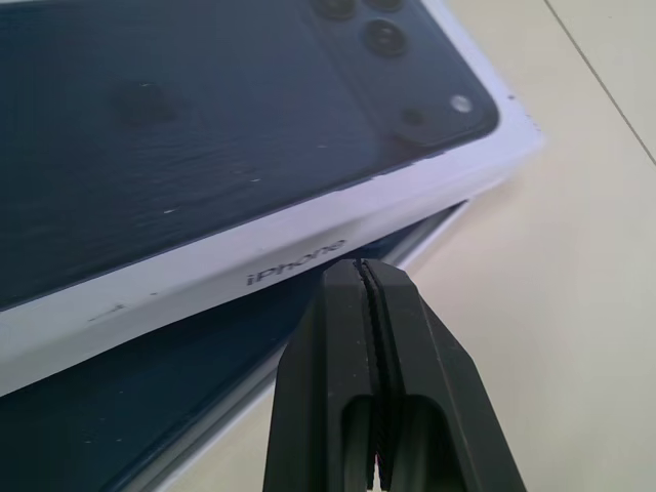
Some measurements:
the spot at pixel x=304, y=347 distance to camera = 0.07 m
the spot at pixel x=422, y=66 / the spot at pixel x=454, y=377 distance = 0.11 m
the spot at pixel x=454, y=377 z-depth = 0.06 m
front-most of the spot at pixel x=380, y=208, the spot at pixel x=422, y=66 = The spot at pixel x=380, y=208
the spot at pixel x=392, y=111 range from camera = 0.13 m
